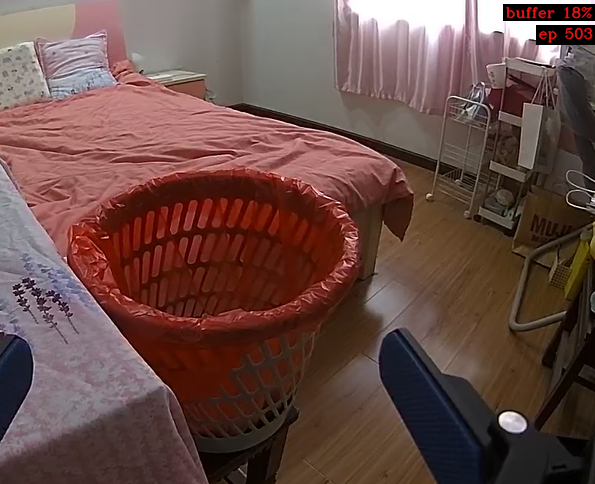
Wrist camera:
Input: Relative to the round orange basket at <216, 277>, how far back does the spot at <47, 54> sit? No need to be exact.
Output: Approximately 1.3 meters
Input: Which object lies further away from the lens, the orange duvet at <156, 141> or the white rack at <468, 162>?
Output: The white rack
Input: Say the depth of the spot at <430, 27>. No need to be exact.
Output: Approximately 2.1 meters
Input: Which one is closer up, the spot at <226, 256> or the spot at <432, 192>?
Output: The spot at <226, 256>
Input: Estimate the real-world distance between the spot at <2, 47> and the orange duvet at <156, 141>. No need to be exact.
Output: Approximately 1.4 meters
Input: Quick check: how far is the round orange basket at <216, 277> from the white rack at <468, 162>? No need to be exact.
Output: Approximately 2.1 meters
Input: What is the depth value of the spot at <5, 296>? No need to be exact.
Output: Approximately 0.3 meters
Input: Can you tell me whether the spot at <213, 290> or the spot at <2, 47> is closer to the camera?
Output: The spot at <213, 290>
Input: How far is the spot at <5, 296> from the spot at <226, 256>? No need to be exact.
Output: Approximately 0.3 meters
